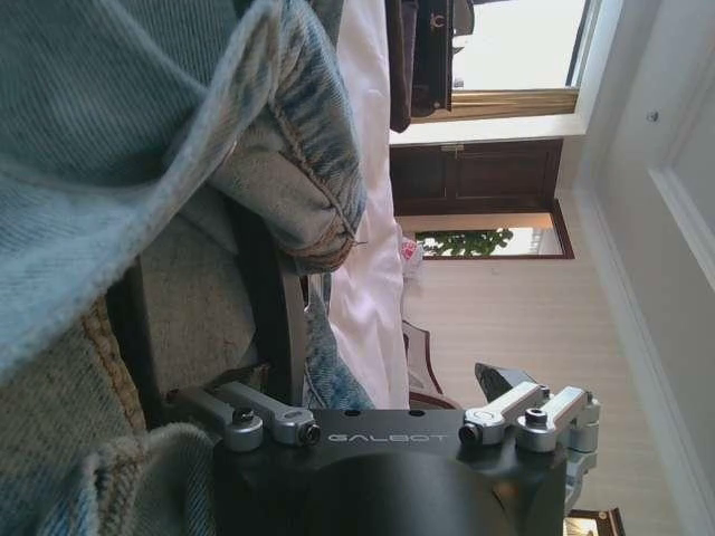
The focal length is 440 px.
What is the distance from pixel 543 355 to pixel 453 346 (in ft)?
2.529

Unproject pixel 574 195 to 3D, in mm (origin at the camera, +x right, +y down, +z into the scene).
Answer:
(2536, -860, 4960)

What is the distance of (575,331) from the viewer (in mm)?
3881

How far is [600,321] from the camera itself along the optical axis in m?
3.912

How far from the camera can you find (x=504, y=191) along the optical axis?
494.2 centimetres

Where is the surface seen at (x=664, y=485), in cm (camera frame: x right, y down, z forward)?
(217.1, 149.3, 302.1)

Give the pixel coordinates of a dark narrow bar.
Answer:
[268,313]

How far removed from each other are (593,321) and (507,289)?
794mm

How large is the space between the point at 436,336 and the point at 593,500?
66.73 inches

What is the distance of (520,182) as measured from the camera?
4.848 meters

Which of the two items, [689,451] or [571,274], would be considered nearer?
[689,451]

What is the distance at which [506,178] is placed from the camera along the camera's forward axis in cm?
483.7

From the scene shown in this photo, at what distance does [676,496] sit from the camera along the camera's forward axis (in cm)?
297.2

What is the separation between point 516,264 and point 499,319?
0.730 m

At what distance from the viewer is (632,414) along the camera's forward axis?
3.348 meters

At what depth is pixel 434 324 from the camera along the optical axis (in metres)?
4.142
